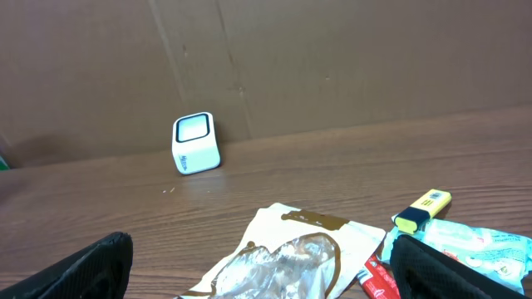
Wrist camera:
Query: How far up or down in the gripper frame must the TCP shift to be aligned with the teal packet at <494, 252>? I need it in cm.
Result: 11.1 down
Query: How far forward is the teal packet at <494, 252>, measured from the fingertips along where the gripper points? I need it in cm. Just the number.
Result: 10.7
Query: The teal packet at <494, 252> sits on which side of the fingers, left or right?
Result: right
